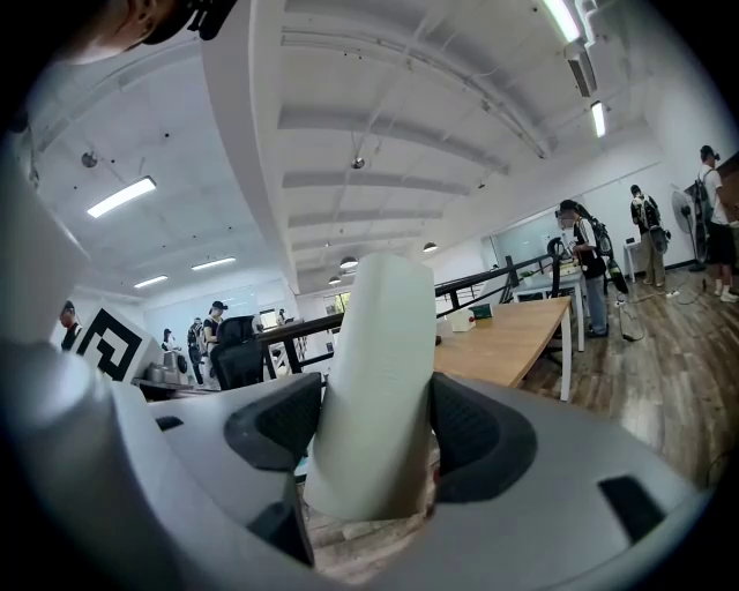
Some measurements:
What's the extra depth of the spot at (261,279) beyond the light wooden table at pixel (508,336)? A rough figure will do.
4.7 m

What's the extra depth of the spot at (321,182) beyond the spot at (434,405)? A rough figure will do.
3.2 m

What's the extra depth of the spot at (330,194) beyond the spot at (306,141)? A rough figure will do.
1.6 m

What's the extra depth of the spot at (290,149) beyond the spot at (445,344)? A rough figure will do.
1.5 m

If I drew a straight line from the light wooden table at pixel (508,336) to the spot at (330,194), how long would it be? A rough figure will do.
4.4 m

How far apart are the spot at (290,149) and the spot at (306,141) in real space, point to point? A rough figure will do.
0.3 m

